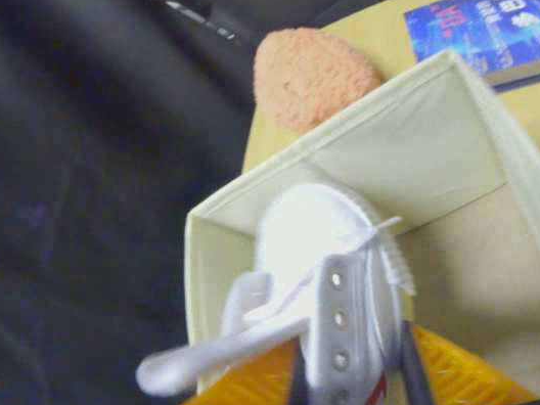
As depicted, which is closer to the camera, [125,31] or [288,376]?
[288,376]

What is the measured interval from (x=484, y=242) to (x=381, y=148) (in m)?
0.126

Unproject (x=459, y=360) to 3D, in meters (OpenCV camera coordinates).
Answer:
(0.061, 0.063, 0.089)

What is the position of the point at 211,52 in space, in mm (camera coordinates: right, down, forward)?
(-148, -371, 669)

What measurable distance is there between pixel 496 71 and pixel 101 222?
587 millimetres

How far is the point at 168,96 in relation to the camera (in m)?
0.640

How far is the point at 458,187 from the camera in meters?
0.201

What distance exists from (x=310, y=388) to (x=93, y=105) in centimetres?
59.4

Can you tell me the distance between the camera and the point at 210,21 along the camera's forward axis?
0.627m

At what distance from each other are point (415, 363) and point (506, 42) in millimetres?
316

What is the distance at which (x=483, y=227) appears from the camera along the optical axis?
0.212 metres

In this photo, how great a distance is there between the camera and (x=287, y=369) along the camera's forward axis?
104 mm

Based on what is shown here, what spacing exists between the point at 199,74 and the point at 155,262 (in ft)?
1.448

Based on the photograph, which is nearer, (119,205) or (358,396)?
(358,396)

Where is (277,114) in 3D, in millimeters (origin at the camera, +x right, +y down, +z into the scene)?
(5, -112, 362)

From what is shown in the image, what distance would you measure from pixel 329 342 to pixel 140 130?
611 mm

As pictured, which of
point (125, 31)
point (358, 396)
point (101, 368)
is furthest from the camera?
point (125, 31)

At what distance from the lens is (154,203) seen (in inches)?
24.18

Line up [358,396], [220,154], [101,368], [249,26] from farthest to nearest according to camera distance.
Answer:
[220,154]
[249,26]
[101,368]
[358,396]

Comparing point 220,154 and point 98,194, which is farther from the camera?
point 220,154

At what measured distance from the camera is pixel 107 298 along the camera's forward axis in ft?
1.626

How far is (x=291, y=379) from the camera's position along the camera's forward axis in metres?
0.096

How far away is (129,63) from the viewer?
55.7cm
